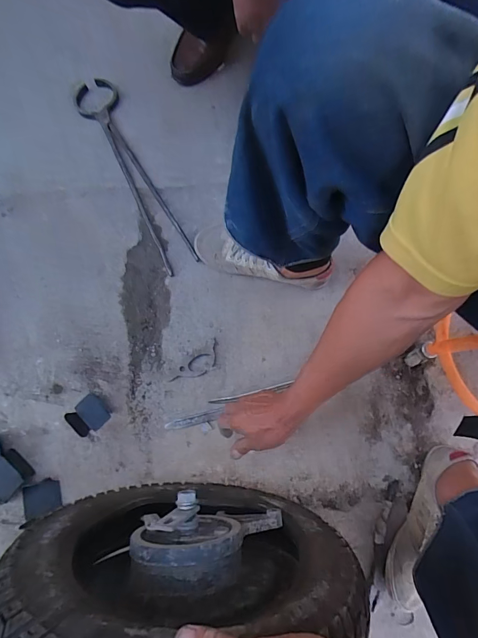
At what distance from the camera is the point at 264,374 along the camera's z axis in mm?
708

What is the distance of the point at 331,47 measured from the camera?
0.227 metres

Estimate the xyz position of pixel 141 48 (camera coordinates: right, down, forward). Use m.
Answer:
(-0.213, -0.589, 0.791)

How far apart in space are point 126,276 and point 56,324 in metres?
0.170

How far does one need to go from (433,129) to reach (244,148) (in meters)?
0.174

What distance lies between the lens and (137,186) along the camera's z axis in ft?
2.556

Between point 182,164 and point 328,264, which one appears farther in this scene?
point 182,164

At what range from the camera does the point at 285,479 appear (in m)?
0.677

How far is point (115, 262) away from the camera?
75.1 cm

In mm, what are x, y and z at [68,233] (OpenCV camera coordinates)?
(-363, -182, 774)

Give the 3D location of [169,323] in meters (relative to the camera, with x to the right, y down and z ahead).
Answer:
(-0.141, 0.009, 0.733)

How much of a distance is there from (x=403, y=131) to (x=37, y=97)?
86.6 centimetres

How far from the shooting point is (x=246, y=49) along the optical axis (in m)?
0.781

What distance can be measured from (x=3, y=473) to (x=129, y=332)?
13.14 inches

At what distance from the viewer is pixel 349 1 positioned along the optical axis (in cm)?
22.6

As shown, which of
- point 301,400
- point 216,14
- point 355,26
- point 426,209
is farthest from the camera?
point 216,14

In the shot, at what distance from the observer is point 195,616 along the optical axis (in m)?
0.321

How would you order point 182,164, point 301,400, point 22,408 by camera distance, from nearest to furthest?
point 301,400, point 22,408, point 182,164

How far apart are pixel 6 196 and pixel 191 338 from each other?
0.512m

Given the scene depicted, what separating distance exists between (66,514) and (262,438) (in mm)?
270

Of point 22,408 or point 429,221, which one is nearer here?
point 429,221

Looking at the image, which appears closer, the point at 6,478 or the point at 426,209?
the point at 426,209

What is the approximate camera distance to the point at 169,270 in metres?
0.750
